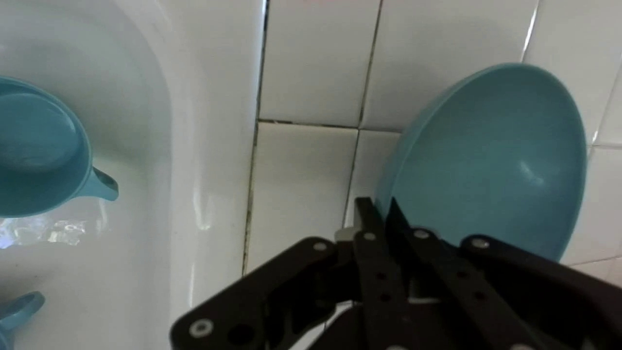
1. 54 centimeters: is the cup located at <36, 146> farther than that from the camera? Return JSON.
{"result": false}
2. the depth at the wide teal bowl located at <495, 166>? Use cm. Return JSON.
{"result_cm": 20.2}
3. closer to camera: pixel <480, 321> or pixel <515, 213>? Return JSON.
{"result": "pixel <480, 321>"}
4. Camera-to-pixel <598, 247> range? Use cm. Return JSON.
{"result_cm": 34.0}
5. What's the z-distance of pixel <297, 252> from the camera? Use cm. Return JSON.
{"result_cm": 11.7}
